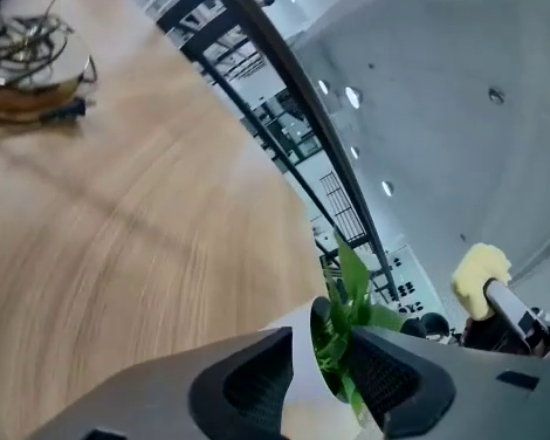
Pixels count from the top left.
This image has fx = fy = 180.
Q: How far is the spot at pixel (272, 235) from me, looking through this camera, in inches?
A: Depth: 14.5 inches.
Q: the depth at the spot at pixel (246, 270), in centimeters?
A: It's about 24.9 centimeters away.
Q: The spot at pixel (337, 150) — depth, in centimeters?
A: 71.2 centimeters.
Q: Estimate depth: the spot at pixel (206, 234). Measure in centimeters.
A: Its depth is about 22.4 centimeters.
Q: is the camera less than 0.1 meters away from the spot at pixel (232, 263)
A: No.
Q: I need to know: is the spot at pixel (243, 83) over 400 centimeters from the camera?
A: Yes.
